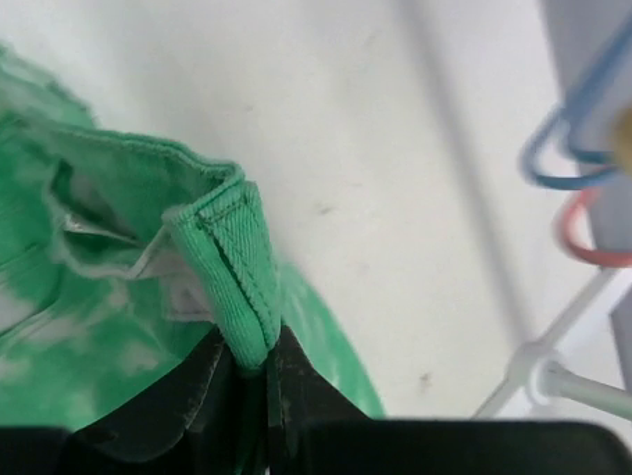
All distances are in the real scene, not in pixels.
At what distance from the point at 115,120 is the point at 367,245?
0.214 meters

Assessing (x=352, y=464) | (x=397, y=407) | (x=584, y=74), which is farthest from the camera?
(x=584, y=74)

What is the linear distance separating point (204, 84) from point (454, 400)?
36.4 centimetres

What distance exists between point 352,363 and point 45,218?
0.260 metres

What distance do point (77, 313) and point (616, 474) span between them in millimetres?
327

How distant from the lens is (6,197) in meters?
0.290

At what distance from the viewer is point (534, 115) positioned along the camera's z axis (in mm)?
534

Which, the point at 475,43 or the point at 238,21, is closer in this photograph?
the point at 238,21

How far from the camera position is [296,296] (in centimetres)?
40.9

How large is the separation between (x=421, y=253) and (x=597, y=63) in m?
0.256

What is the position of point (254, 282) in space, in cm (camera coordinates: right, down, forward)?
(-1.3, 1.0, 11.8)

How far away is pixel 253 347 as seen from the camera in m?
0.118

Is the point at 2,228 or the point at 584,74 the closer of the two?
the point at 2,228

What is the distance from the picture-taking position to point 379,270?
453 mm

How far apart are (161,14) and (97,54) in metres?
0.049

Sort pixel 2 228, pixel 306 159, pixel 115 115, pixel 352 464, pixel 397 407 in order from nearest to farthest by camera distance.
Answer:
pixel 352 464 → pixel 2 228 → pixel 115 115 → pixel 306 159 → pixel 397 407

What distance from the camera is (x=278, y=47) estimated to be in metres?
0.385

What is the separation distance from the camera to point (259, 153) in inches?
15.12

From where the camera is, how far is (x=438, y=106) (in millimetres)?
469

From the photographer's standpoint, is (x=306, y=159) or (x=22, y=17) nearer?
(x=22, y=17)

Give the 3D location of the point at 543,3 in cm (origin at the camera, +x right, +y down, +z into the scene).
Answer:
(20.8, -21.4, 52.5)

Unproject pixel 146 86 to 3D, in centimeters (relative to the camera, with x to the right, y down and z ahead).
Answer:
(-10.6, -9.4, 33.9)

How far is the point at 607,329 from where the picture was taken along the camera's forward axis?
25.34 inches
